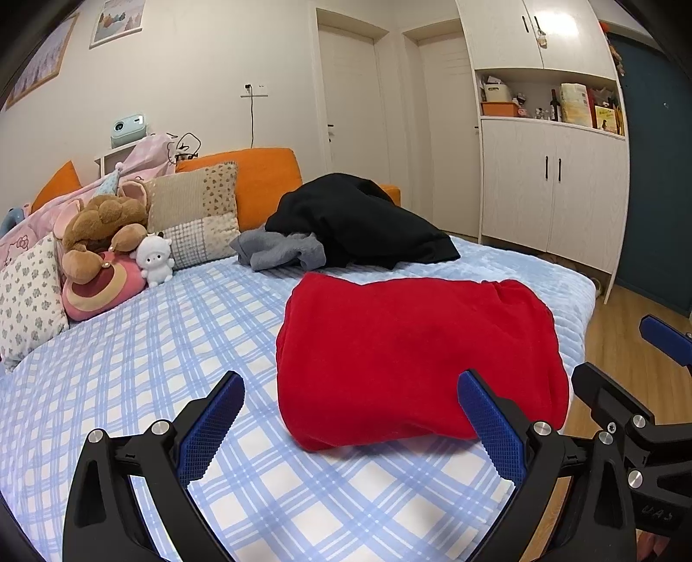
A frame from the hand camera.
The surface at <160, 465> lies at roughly 0.05m from the camera.
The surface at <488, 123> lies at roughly 0.96m from the camera.
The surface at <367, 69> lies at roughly 1.49m from the camera.
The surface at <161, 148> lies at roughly 0.78m from the camera.
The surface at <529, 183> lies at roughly 0.94m from the camera.
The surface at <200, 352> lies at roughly 0.36m from the camera.
